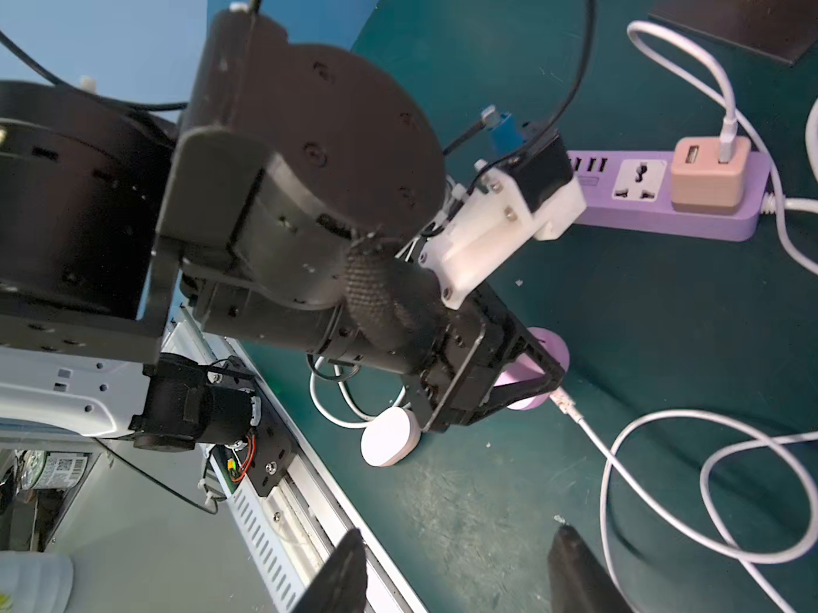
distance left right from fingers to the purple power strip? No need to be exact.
17 cm right

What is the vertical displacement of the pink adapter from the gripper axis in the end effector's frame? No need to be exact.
6 cm up

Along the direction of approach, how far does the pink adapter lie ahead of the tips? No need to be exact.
about 21 cm

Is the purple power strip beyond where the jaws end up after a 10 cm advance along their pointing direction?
yes

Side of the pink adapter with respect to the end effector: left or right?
right

